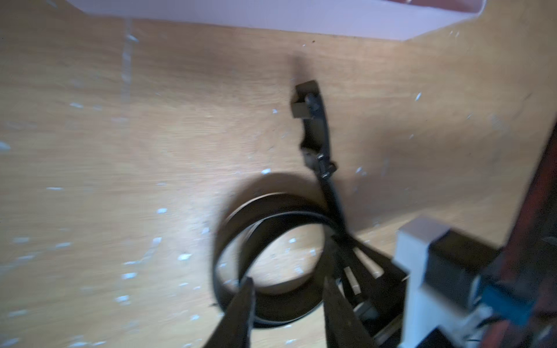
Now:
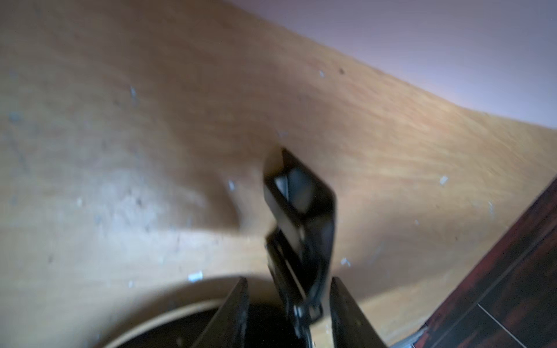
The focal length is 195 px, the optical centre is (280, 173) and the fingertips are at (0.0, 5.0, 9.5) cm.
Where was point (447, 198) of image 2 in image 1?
[432, 112]
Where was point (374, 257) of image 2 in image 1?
[384, 169]
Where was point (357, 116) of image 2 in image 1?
[330, 62]
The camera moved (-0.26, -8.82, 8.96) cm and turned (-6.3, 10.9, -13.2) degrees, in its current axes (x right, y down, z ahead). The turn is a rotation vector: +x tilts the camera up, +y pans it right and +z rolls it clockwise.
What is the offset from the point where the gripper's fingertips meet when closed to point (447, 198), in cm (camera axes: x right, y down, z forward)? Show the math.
Same point in image 1: (432, 112)
Lens distortion: small, but non-square pixels can throw off triangulation
Depth ≈ 21.0 cm
Right of the camera ≈ 18.0 cm
Down from the camera ≈ 2.5 cm
From the fingertips = (right, down, depth) - fingertips = (18.0, 2.5, 21.0) - (0.0, 5.0, 9.5) = (18.0, -2.5, 11.5) cm
Between the fingers? no
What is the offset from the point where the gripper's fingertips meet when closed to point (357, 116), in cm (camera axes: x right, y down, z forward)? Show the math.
Same point in image 1: (330, 62)
Lens distortion: small, but non-square pixels can throw off triangulation
Depth ≈ 10.3 cm
Right of the camera ≈ 4.1 cm
Down from the camera ≈ -2.8 cm
From the fingertips = (right, down, depth) - fingertips = (4.1, -2.8, 10.3) - (0.0, 5.0, 9.5) = (4.1, -7.8, 0.8) cm
Between the fingers? no
